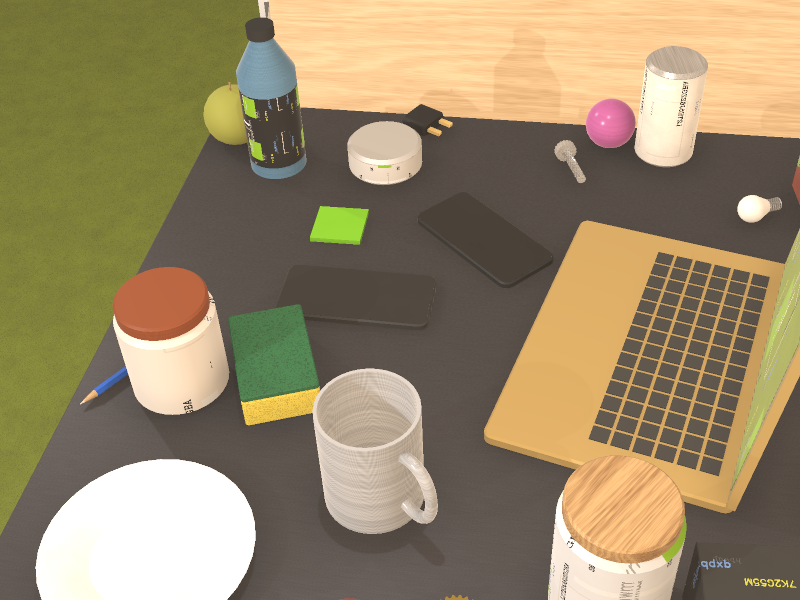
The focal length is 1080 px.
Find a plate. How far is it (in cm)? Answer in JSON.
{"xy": [149, 536], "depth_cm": 88.2}
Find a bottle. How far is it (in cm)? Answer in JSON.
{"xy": [270, 104], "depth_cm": 117.2}
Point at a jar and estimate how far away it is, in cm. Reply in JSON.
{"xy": [170, 340], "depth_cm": 91.9}
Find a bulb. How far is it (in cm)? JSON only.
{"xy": [757, 207], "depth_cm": 112.9}
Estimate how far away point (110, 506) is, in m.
0.900
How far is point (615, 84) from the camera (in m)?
1.541
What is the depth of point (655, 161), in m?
1.221
